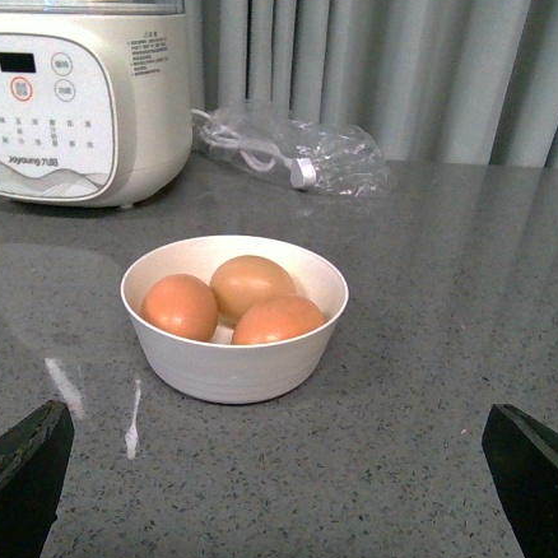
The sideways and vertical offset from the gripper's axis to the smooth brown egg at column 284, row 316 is 2 centimetres right and 6 centimetres down.
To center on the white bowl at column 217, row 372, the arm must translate left.
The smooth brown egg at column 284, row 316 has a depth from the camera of 25 centimetres.
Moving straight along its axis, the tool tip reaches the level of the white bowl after 11 centimetres.
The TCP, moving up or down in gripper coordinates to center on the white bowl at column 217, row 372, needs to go 7 centimetres down.
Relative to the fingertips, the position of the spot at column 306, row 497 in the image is lower.
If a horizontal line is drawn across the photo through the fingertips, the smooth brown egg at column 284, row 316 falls above it.
